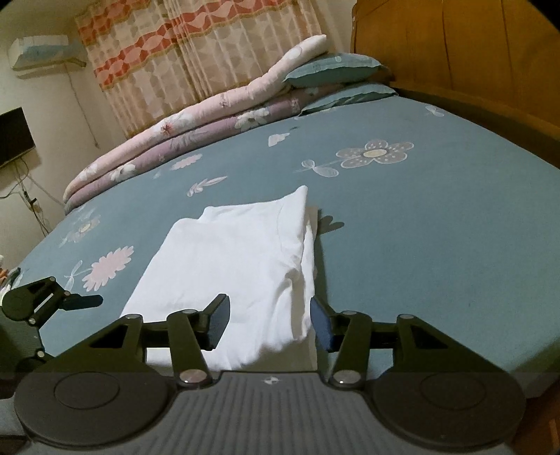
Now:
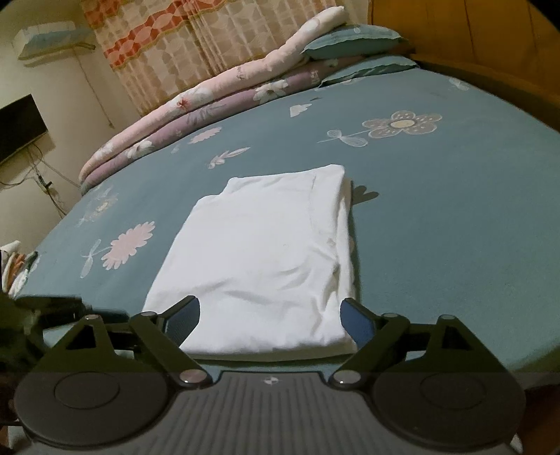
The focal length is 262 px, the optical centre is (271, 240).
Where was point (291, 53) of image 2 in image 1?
[273, 81]
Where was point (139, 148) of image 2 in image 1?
[123, 171]
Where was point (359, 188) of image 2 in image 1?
[326, 218]
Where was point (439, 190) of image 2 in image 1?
[403, 219]
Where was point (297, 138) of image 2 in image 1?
[273, 168]
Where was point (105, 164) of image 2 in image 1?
[89, 185]
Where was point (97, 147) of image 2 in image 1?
[82, 167]
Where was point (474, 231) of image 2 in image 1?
[435, 258]
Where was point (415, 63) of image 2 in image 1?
[394, 91]
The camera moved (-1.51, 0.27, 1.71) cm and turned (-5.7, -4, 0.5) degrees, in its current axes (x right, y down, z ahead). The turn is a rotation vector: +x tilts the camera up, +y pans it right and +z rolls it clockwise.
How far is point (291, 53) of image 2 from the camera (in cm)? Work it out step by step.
Same point in image 1: (273, 81)
Lens distortion: too large to triangulate
Estimated depth ≈ 86.8 cm
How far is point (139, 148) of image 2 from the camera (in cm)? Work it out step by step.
Same point in image 1: (123, 171)
Lens distortion: too large to triangulate
Estimated depth ≈ 120.7 cm
